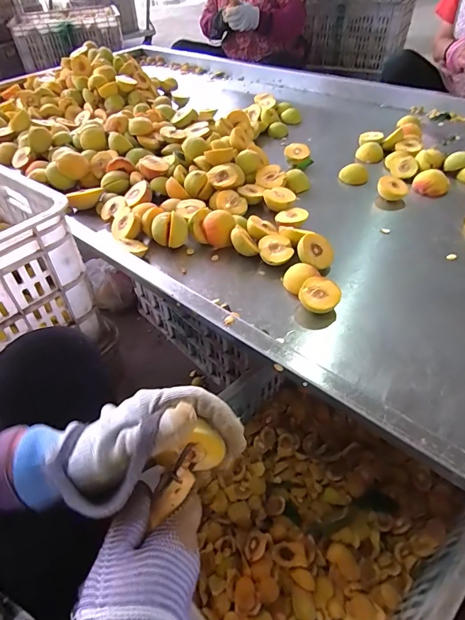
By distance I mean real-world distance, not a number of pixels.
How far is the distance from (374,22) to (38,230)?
187.0 cm

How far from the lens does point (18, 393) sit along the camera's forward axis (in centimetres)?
44.2

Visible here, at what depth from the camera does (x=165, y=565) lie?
25.1 cm

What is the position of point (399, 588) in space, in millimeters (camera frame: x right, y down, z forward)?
(229, 383, 551)

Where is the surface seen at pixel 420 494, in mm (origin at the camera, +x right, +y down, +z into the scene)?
(304, 297, 638)

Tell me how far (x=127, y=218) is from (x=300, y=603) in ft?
2.066

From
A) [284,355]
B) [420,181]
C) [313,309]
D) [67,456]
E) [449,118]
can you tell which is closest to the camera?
[67,456]

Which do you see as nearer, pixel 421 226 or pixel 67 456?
pixel 67 456

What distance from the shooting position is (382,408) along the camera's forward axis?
386 mm

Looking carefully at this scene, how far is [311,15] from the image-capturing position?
5.528 feet

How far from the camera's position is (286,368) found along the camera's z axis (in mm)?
426

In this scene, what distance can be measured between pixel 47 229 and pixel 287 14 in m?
1.595

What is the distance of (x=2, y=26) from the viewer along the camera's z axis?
175.9cm

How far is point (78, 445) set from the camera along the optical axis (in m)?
0.286

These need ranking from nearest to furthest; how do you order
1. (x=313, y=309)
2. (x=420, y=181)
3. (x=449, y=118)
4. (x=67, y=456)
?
(x=67, y=456) < (x=313, y=309) < (x=420, y=181) < (x=449, y=118)

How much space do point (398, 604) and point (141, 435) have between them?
0.499m

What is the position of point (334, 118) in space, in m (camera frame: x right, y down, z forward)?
(0.348, -0.659, 1.244)

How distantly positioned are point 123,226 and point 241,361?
356 mm

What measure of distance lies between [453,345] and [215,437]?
374mm

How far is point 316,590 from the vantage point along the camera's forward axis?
1.751 feet

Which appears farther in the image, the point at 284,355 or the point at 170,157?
the point at 170,157

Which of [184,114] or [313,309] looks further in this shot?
[184,114]

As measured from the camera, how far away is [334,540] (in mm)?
589
